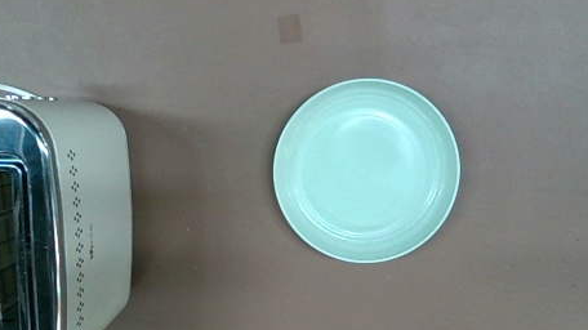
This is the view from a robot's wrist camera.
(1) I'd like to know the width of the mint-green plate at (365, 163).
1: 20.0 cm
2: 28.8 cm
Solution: 1: 20.0 cm
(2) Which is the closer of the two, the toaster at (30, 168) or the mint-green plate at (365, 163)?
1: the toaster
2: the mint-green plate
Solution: 1: the toaster
